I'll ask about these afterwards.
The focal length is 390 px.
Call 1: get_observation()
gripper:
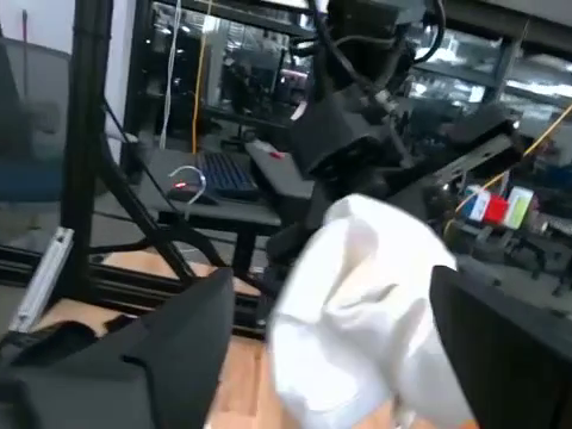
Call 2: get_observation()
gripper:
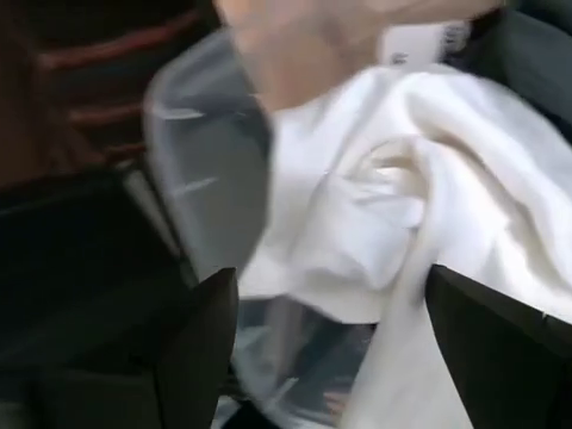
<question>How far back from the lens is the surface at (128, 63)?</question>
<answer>roughly 0.533m</answer>
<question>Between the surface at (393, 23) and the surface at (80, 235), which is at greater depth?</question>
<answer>the surface at (80, 235)</answer>
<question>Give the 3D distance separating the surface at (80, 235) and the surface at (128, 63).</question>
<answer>roughly 1.430m</answer>
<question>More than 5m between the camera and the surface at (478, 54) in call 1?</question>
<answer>no</answer>
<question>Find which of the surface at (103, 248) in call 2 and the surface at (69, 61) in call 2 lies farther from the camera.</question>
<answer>the surface at (103, 248) in call 2</answer>
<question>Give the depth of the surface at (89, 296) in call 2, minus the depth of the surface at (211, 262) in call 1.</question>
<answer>1.077m</answer>
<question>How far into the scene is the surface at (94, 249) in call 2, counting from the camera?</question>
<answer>roughly 1.750m</answer>
